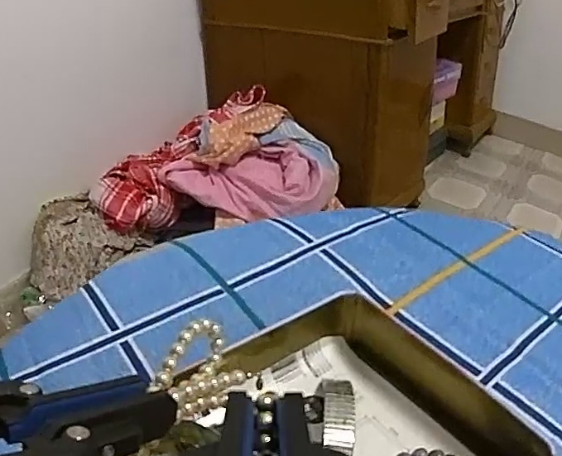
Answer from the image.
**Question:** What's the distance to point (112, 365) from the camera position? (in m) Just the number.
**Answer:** 0.28

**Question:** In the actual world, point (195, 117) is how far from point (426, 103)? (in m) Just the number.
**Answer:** 0.67

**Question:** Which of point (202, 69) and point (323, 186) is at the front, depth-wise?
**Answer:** point (323, 186)

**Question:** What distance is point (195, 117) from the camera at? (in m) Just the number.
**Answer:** 1.49

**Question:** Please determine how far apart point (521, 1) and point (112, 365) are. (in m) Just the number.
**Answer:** 2.14

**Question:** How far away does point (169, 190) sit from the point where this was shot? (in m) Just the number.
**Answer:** 1.19

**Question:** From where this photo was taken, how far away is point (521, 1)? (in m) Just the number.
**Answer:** 1.80

